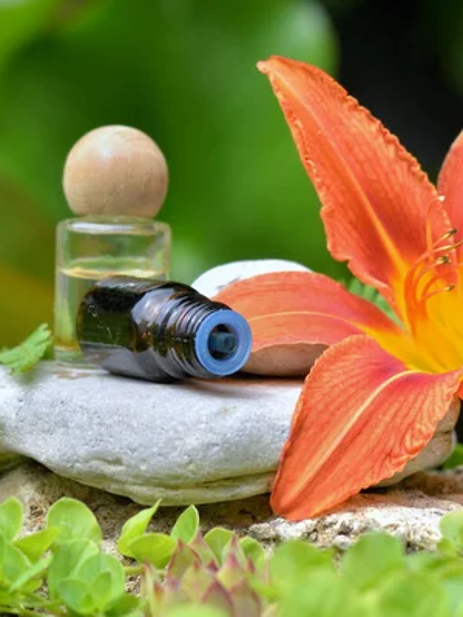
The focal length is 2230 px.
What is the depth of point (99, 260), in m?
0.571
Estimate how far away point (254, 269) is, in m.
0.573
